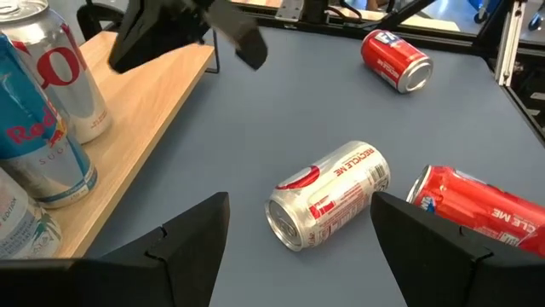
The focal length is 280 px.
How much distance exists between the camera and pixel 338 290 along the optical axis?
0.240 meters

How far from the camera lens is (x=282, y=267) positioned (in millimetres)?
250

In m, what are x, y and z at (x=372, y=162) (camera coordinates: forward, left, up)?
(0.262, -0.093, -0.006)

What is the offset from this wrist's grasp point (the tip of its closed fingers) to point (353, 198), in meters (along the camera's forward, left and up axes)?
(0.137, -0.060, -0.018)

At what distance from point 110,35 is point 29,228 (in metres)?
0.370

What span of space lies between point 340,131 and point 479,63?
401 mm

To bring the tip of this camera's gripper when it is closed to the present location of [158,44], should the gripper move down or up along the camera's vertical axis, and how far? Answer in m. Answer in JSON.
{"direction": "up", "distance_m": 0.112}

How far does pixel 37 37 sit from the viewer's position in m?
0.209

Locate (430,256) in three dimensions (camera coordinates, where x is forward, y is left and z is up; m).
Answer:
(0.071, -0.041, -0.026)

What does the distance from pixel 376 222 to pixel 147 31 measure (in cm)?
21.5

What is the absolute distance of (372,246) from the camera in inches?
10.62

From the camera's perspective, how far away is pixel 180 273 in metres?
0.064

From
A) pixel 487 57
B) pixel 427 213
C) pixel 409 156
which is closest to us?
pixel 427 213

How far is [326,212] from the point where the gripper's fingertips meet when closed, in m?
0.130

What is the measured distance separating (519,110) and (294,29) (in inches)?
17.26

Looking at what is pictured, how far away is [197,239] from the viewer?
0.241ft

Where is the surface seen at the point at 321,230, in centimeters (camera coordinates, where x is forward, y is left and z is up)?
(23.0, -3.9, -6.2)

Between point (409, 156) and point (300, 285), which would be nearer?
point (300, 285)

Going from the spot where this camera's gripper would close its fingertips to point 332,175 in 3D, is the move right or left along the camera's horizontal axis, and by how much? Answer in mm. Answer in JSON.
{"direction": "right", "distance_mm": 41}

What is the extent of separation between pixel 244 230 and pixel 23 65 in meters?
0.208

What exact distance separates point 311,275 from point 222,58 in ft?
1.326

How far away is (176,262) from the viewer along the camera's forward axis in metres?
0.063

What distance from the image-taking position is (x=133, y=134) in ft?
0.949

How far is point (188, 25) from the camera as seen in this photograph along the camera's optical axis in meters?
0.229

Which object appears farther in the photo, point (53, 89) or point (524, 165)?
point (524, 165)

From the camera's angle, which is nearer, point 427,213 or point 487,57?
point 427,213

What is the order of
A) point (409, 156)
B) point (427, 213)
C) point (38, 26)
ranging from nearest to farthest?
1. point (427, 213)
2. point (38, 26)
3. point (409, 156)
